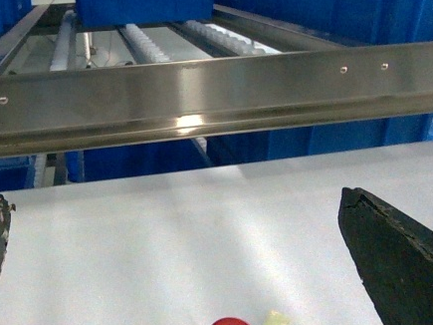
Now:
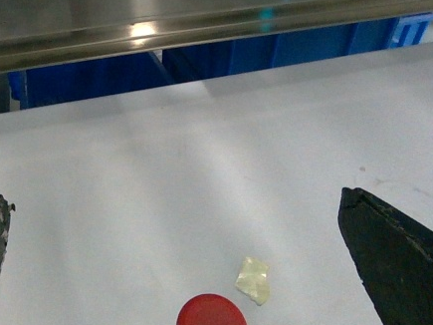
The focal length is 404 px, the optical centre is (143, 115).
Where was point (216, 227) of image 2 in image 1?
[244, 284]
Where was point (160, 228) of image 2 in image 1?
[197, 282]
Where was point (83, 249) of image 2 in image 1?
[133, 294]
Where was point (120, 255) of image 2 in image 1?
[164, 301]
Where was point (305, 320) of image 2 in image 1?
out of view
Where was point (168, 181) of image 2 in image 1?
[205, 245]
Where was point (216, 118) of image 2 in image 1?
[248, 195]
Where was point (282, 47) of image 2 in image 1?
[316, 140]
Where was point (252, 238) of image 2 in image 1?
[275, 295]
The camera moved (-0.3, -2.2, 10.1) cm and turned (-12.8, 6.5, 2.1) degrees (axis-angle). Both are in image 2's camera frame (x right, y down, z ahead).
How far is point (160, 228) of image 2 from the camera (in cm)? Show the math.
Match in image 1: (197, 282)
Lens distortion: small
With the camera's turn undone = (197, 282) rotated by (12.8, -6.5, -2.1) degrees = (153, 182)
Disparity in y = 182 - 228 = -46 px
Pixels from centre = 182 - 115 = 67 px
Depth = (focal length · move down - pixels from centre · move ahead) / disparity = (404 · (-2.2) - 67 · 10.1) / (-46) = (-888.8 - 676.7) / (-46) = -1565.5 / (-46) = 34.0 cm
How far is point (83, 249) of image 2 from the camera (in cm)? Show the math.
Match in image 1: (133, 294)
Lens distortion: small
With the camera's turn undone = (133, 294) rotated by (12.8, -6.5, -2.1) degrees = (94, 196)
Disparity in y = 196 - 249 = -53 px
Pixels from centre = 196 - 115 = 81 px
Depth = (focal length · move down - pixels from centre · move ahead) / disparity = (404 · (-2.2) - 81 · 10.1) / (-53) = (-888.8 - 818.1) / (-53) = -1706.9 / (-53) = 32.2 cm
